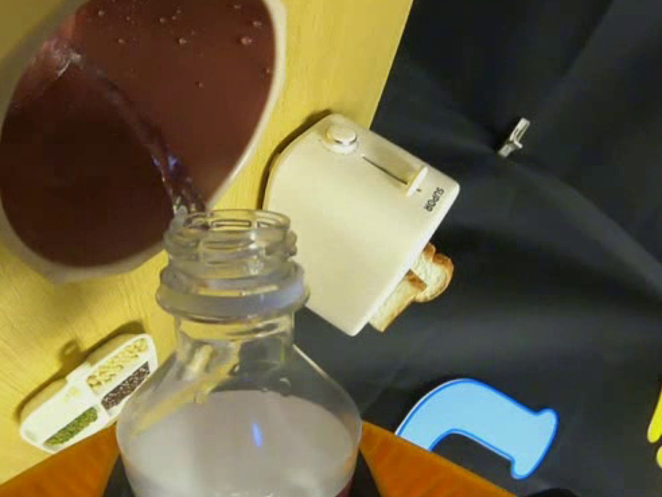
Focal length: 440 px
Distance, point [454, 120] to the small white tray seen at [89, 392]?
98.2 centimetres
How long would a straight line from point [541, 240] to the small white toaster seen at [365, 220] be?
71.3 centimetres
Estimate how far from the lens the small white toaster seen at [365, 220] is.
36.0 centimetres
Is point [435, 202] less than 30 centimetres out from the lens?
no
